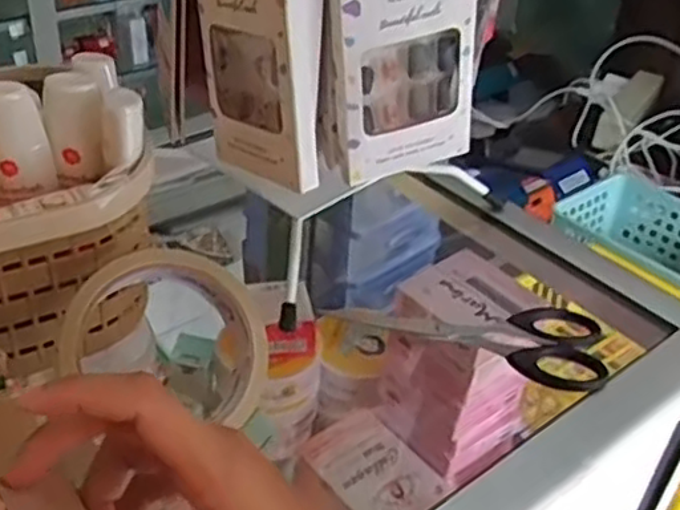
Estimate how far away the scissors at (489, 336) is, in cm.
45.8
